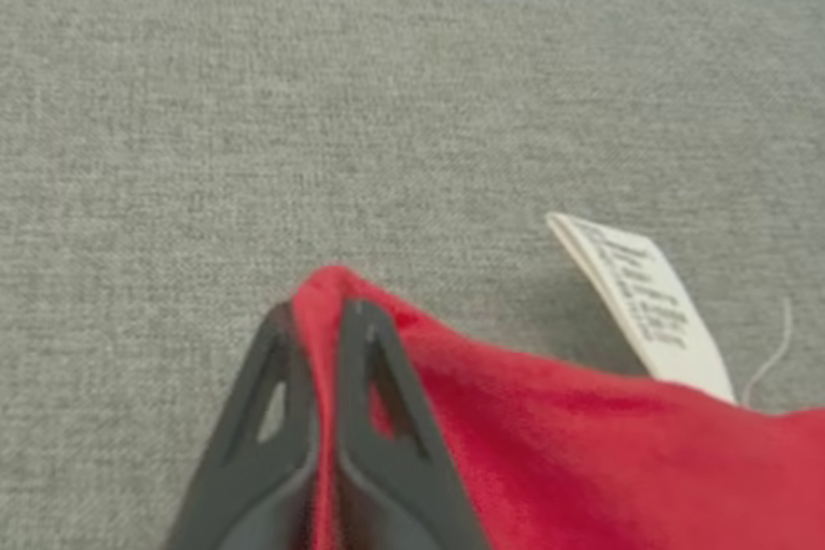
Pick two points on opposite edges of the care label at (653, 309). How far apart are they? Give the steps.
Real span ≈ 3.2 cm
Edges: (591, 219), (713, 396)
Apparent span = √((713 - 591)² + (396 - 219)²) = 215 px
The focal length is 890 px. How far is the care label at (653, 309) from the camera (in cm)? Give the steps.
Depth = focal length × real span / apparent span = 890 × 3.2 / 215 = 13.2 cm
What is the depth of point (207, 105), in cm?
16.4
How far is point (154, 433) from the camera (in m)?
0.120
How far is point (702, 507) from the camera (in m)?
0.115
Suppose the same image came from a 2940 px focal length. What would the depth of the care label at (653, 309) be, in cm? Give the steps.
Depth = focal length × real span / apparent span = 2940 × 3.2 / 215 = 43.8 cm
